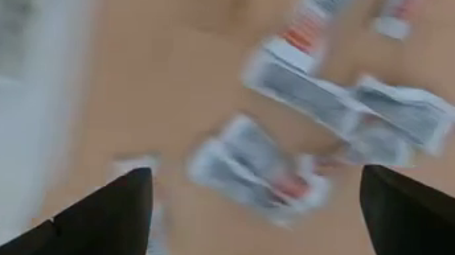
> In the direction the gripper is pointing, how far off is the packets seen at (331, 101)?
0.106 metres.
> For alignment with the packets seen at (331, 101), is a rightward move of the end effector required?
Yes
